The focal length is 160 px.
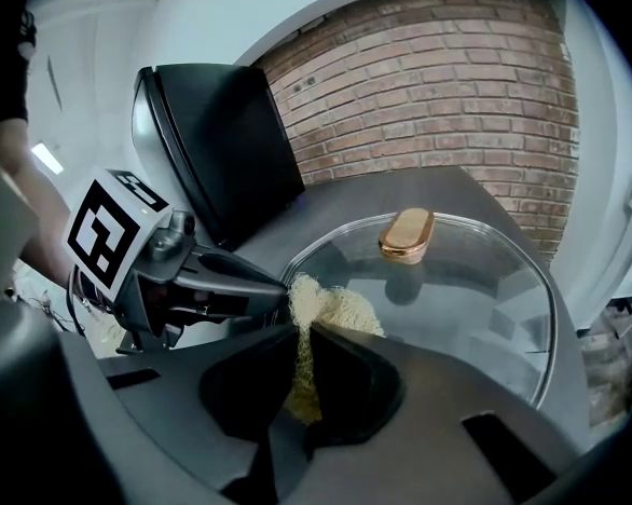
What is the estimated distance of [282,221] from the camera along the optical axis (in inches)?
17.14

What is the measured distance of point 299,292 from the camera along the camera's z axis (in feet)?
0.396

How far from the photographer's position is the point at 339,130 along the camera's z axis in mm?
558

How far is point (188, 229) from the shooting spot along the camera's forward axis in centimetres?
12.5

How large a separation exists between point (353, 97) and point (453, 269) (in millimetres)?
666

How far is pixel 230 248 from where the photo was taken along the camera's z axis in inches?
14.27

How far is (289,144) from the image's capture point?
0.477 meters

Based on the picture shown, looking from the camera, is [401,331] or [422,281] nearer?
[401,331]

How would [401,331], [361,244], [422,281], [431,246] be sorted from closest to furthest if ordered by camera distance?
[401,331] < [422,281] < [431,246] < [361,244]

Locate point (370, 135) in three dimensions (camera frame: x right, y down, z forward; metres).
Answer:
(0.215, -0.445, 0.522)

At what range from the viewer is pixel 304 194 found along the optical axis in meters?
0.616

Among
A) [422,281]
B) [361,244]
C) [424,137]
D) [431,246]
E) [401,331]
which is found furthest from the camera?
[424,137]

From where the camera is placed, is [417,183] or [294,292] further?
[417,183]

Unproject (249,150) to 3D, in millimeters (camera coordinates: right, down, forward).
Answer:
(-176, -272, 367)

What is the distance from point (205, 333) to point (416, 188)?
52.0cm

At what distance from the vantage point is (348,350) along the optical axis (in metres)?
0.070

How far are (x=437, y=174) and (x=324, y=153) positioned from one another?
0.465 metres

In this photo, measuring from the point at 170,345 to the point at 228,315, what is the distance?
71mm

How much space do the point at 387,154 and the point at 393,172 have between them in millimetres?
73

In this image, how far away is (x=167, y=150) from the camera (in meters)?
0.216

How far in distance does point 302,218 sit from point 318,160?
1.426 feet

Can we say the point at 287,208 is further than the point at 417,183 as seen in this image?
Yes

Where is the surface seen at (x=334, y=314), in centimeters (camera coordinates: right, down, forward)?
(1.4, 4.6, 11.6)
